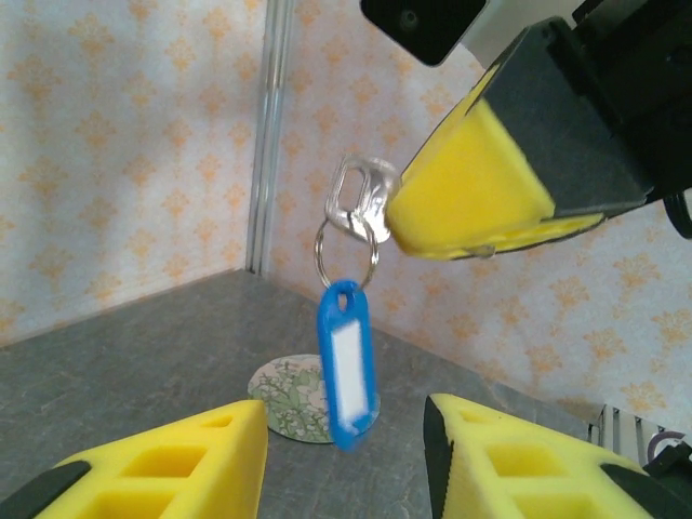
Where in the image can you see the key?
[357,200]

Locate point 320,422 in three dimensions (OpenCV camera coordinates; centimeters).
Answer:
(-2.5, 20.2, 53.0)

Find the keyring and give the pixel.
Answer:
(346, 362)

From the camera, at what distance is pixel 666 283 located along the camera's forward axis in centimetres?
59.6

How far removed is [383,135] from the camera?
77.4 centimetres

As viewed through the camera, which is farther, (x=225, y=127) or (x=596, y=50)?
(x=225, y=127)

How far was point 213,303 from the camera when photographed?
0.777 m

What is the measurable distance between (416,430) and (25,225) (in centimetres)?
59.1

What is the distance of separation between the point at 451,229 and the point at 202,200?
0.776 m

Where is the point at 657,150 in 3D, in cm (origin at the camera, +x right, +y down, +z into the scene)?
(9.4, -3.3, 12.5)

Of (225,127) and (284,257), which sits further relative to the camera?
(284,257)

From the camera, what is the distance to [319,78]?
81.3 centimetres

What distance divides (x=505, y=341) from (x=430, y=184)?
2.280 ft

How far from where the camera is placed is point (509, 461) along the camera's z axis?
72 millimetres

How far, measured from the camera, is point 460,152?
4.32 inches

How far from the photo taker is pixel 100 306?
696 millimetres

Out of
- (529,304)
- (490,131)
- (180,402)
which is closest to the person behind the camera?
(490,131)

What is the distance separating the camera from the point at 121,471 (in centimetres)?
6.4

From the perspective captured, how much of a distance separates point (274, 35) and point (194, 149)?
27.6cm
